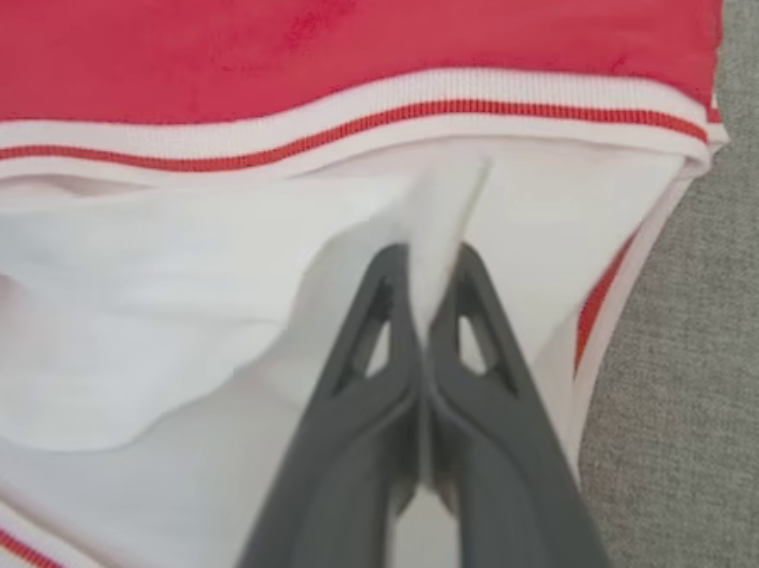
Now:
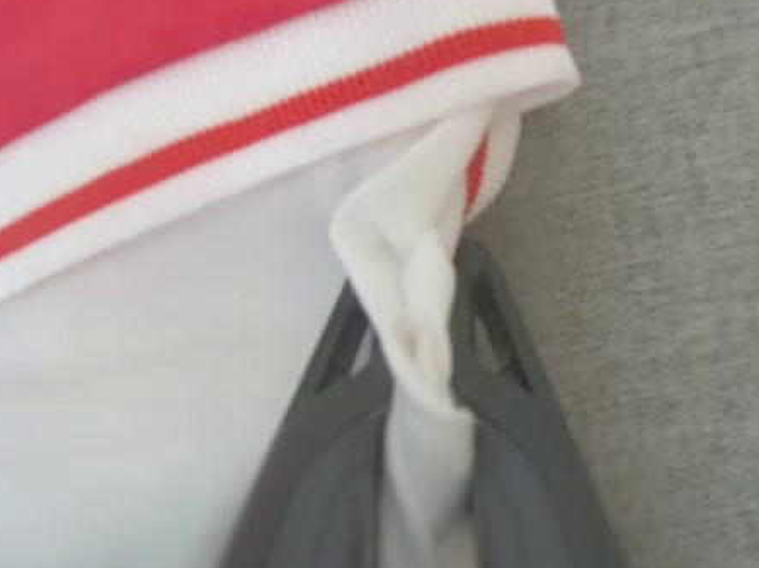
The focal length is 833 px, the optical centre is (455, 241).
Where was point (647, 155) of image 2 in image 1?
out of view
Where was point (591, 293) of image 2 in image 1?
out of view
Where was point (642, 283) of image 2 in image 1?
out of view
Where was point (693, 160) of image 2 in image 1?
out of view
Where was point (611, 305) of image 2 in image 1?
out of view
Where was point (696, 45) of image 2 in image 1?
out of view
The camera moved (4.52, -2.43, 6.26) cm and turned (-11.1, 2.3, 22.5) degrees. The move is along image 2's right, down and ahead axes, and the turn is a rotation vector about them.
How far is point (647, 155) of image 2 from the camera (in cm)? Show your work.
Same point in image 1: out of view, so can't triangulate
Depth ≈ 11.3 cm
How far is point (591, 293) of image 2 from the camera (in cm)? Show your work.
Same point in image 1: out of view, so can't triangulate
Depth ≈ 11.1 cm
